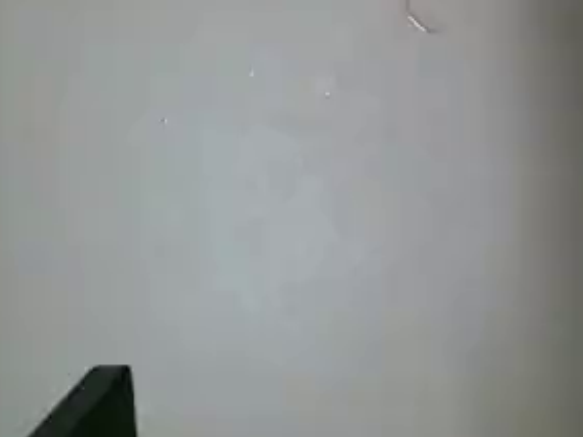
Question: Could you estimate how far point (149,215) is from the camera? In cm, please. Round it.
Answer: 64

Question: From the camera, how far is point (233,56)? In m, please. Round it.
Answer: 0.59

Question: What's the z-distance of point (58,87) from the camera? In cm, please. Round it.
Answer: 62

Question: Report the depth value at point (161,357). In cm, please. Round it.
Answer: 67

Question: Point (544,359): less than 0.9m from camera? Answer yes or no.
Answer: Yes

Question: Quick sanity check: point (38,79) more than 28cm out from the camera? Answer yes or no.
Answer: Yes

